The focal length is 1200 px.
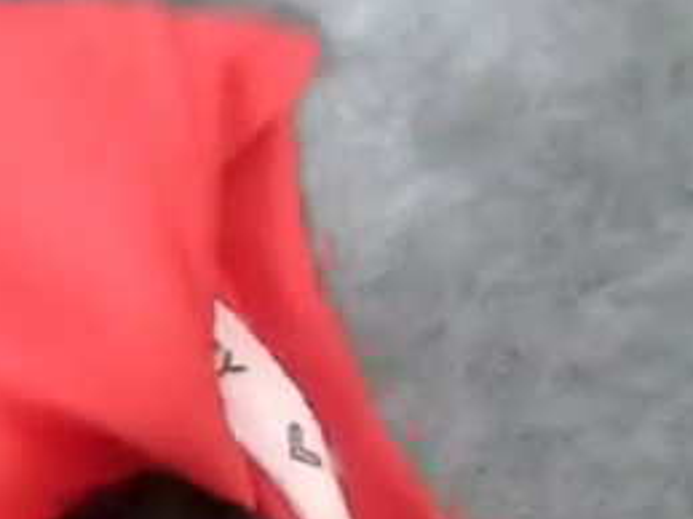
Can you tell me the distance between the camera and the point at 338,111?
0.417ft

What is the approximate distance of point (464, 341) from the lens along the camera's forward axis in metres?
0.13

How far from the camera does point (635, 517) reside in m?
0.14

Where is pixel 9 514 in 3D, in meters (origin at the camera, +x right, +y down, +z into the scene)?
(-0.035, 0.026, 0.121)

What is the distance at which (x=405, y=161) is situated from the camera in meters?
0.13

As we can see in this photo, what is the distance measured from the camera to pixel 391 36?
128 millimetres

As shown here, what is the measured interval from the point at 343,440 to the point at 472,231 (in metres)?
0.03

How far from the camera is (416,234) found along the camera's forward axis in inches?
5.08

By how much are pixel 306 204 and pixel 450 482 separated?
0.111ft

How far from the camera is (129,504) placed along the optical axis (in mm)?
119

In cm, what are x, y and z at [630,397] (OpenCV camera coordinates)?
(3.1, 1.5, 13.5)

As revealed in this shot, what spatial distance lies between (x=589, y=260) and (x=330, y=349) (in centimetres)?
3.2

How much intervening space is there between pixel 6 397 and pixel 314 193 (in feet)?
0.12

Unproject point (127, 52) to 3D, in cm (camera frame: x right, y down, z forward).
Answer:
(-2.2, -2.1, 11.9)

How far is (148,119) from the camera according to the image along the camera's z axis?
11.7cm

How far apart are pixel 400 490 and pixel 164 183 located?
0.04 meters

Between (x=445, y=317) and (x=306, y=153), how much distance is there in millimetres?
23

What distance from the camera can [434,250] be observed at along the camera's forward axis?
0.13 metres
